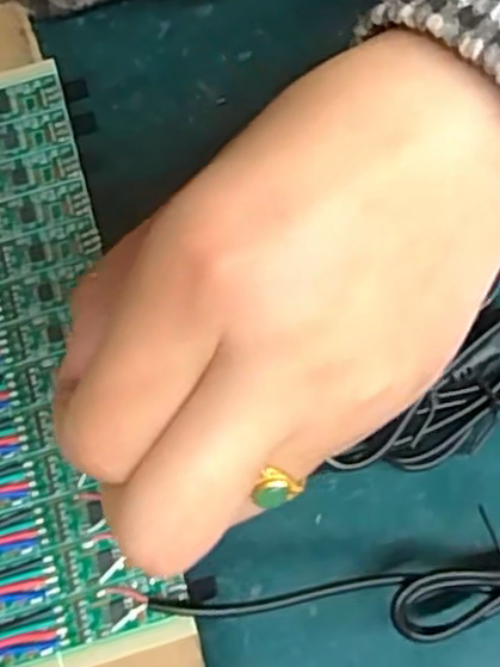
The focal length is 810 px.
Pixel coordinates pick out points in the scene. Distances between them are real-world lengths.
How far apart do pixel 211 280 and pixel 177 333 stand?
0.038 feet

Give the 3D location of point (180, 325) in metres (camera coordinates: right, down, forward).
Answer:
(-0.013, -0.002, 0.147)

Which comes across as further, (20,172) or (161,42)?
(161,42)

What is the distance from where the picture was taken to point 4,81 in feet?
0.786

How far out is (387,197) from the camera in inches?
6.17

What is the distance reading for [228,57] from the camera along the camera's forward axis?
0.279m

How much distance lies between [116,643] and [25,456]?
5.2 centimetres

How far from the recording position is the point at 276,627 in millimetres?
228

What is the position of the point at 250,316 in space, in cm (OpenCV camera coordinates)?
(0.0, -0.3, 14.6)

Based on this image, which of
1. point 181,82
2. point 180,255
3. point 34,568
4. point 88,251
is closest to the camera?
point 180,255

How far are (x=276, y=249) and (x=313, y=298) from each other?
1.1cm

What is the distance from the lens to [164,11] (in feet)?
0.925

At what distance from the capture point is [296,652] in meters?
0.227

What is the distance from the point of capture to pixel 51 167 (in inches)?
9.10

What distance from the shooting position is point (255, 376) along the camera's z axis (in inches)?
5.81

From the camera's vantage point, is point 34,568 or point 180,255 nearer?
point 180,255

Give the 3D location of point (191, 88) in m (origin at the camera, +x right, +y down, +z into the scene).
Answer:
(-0.020, -0.084, 0.277)

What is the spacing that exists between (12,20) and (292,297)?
15.6 cm

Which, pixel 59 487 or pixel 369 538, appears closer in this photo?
pixel 59 487

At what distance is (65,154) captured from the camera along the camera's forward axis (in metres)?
0.232

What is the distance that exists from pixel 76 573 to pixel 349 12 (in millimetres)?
214

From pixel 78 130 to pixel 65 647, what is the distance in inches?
5.47

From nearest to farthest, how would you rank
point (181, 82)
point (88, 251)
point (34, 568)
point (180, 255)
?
point (180, 255) < point (34, 568) < point (88, 251) < point (181, 82)
